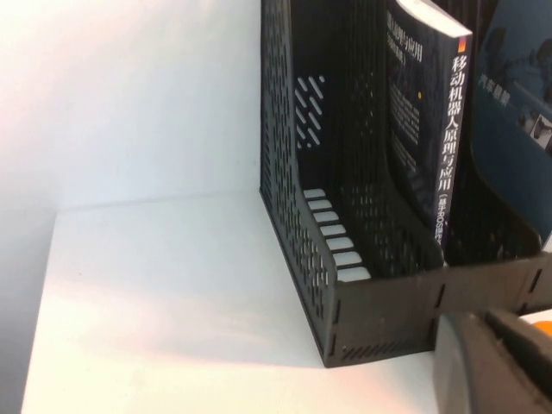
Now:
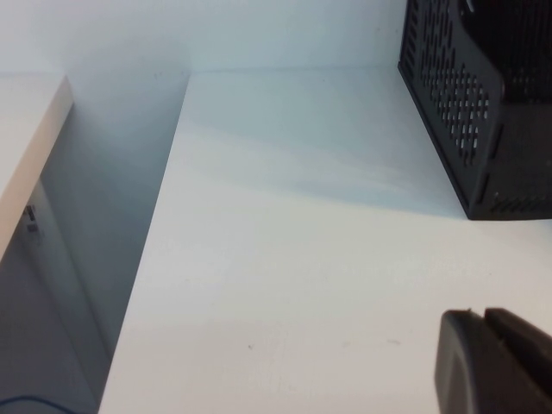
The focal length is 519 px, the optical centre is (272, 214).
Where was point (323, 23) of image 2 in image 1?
[186, 160]
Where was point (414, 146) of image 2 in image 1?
[276, 285]
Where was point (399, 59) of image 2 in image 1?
[260, 185]
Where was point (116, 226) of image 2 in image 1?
out of view
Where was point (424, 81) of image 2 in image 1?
[281, 219]
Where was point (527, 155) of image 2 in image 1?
[364, 316]
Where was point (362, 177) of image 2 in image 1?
[230, 328]
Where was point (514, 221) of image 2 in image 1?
[362, 365]
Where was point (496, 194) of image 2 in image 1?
[344, 346]
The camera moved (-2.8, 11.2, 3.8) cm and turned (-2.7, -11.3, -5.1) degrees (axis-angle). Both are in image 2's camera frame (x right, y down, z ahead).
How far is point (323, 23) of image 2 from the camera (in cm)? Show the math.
Match in image 1: (186, 160)
Lens distortion: small
With the camera's turn undone = (186, 160) rotated by (2.7, 11.3, 5.1) degrees = (295, 133)
Shift in y = 133 − 23 = 110 px
Pixels from centre = 133 − 214 = -81 px
Depth = (focal length × move down − pixels from centre × move ahead) / shift = (519 × 11.2 − (-81) × 3.8) / 110 = (5812.8 − (-307.8)) / 110 = 6120.6 / 110 = 55.6 cm
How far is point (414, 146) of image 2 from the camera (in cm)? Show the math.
Match in image 1: (276, 285)
Lens distortion: small
With the camera's turn undone = (276, 285) rotated by (2.7, 11.3, 5.1) degrees = (374, 266)
Shift in y = 266 − 146 = 120 px
Pixels from centre = 266 − 214 = 52 px
Depth = (focal length × move down − pixels from centre × move ahead) / shift = (519 × 11.2 − 52 × 3.8) / 120 = (5812.8 − 197.6) / 120 = 5615.2 / 120 = 46.8 cm
